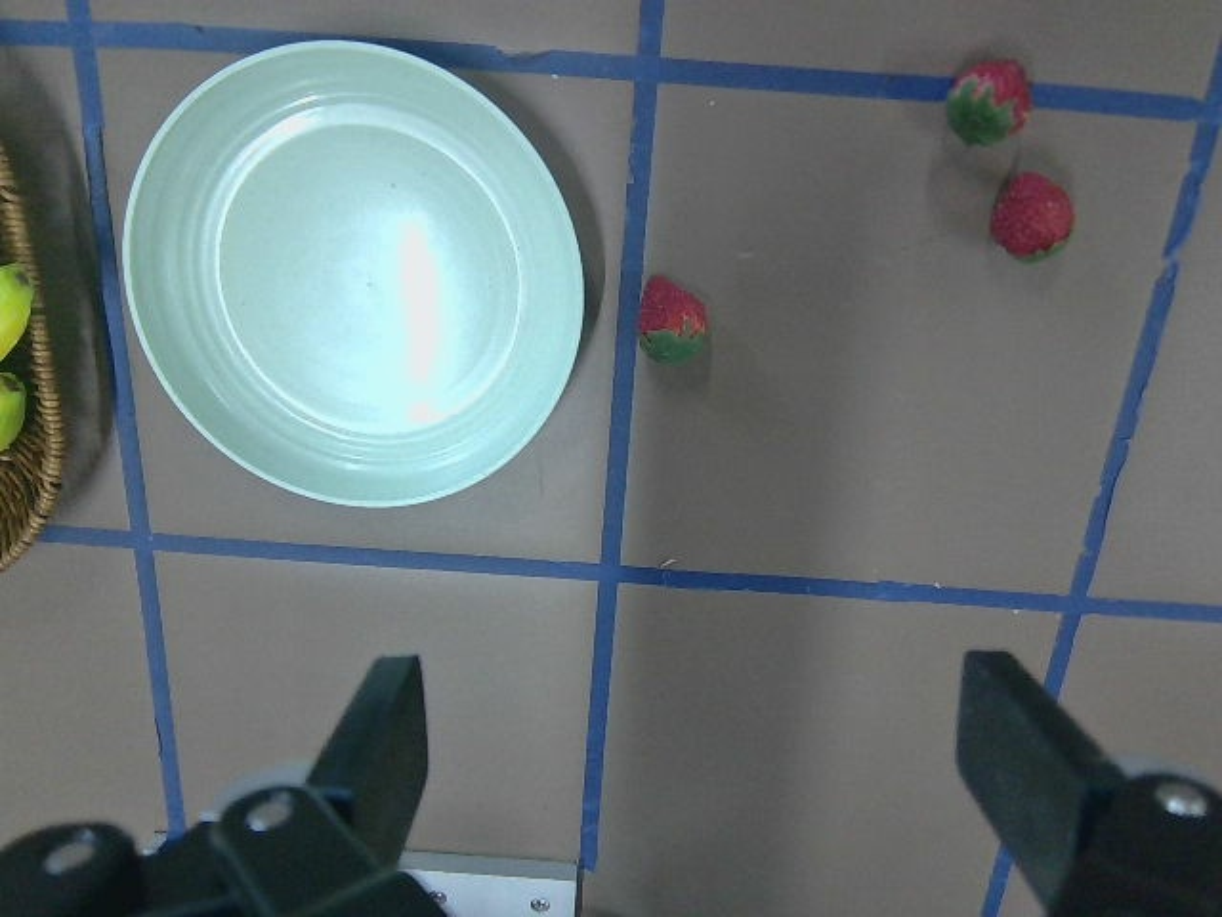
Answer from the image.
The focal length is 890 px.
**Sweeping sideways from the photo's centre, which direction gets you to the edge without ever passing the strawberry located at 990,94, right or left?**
Left

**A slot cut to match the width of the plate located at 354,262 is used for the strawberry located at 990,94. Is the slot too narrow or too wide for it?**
Too wide

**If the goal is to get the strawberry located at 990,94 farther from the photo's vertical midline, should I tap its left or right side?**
Left

